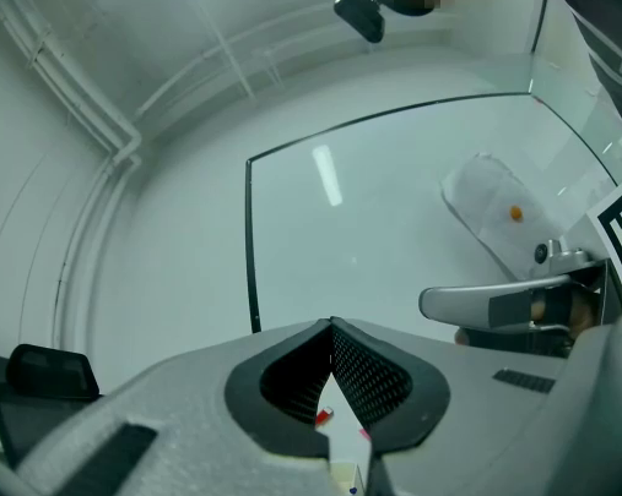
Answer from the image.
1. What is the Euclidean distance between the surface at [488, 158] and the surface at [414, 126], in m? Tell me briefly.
Between the surface at [488, 158] and the surface at [414, 126], the distance is 0.202 m.
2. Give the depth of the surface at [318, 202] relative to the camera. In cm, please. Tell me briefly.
The surface at [318, 202] is at a depth of 38.4 cm.
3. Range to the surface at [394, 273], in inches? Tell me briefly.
The z-distance from the camera to the surface at [394, 273] is 11.6 in.
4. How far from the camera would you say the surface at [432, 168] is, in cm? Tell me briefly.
The z-distance from the camera to the surface at [432, 168] is 32.9 cm.
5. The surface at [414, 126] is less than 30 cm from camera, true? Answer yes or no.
No
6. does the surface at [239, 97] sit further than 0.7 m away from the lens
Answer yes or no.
Yes
